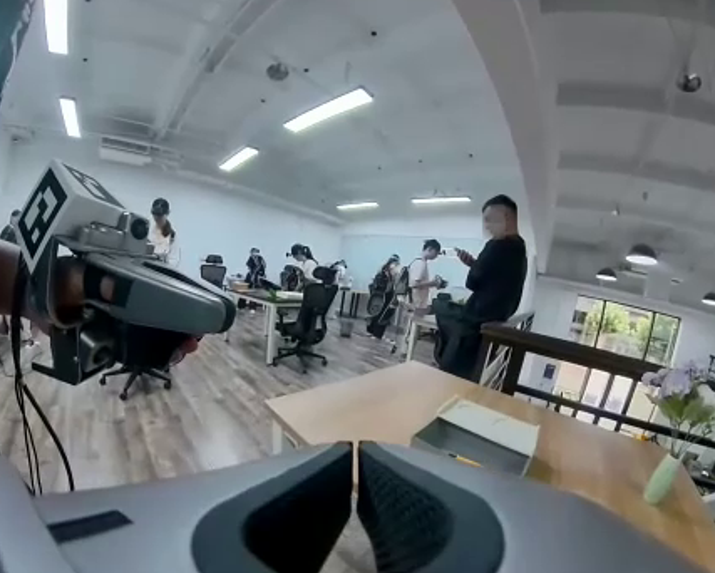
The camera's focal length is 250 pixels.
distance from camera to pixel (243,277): 5.40 metres
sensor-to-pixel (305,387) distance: 2.32 metres
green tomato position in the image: Can't see any green tomato
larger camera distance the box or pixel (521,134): Pixel (521,134)
